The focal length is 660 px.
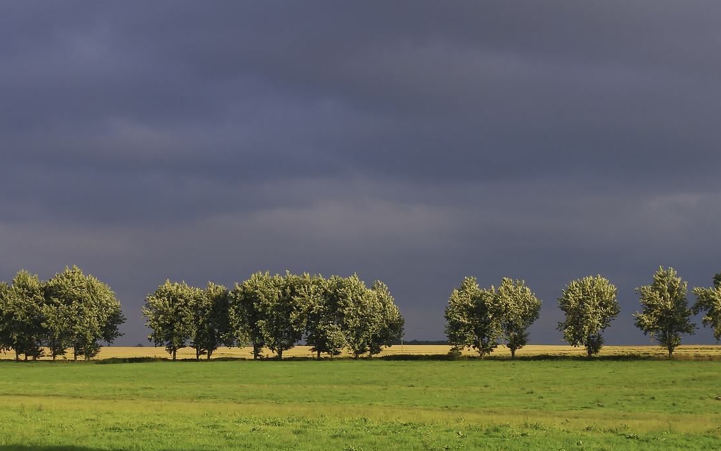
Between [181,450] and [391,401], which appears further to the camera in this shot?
[391,401]

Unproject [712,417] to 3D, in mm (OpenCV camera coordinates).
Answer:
(23896, 13045, 44375)

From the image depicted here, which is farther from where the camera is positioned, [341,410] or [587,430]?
[341,410]

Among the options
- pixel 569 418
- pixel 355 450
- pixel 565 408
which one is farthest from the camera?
pixel 565 408

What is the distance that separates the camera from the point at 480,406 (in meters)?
53.5

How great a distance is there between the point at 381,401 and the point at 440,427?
2243 centimetres

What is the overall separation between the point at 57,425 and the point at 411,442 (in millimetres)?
19133

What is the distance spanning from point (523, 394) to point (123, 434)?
4448 cm

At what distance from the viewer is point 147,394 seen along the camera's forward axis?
65.6 metres

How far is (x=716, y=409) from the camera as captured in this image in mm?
52087

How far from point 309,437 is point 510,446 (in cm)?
926

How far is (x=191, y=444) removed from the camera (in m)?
28.2

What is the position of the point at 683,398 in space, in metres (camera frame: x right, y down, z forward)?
(30.61, 16.43, 61.84)

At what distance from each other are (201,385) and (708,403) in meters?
54.9

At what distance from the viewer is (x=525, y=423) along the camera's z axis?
37.2 metres

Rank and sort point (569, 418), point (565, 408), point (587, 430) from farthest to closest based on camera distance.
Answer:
point (565, 408) → point (569, 418) → point (587, 430)

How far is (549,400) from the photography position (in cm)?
5913

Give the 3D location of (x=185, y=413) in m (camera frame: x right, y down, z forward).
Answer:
(-11.02, 11.87, 41.39)

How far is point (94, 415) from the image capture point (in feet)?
130

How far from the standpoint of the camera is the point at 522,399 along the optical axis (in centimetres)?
6026

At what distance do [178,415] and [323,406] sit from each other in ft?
41.5

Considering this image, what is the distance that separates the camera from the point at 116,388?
73738mm

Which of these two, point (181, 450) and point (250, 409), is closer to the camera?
point (181, 450)
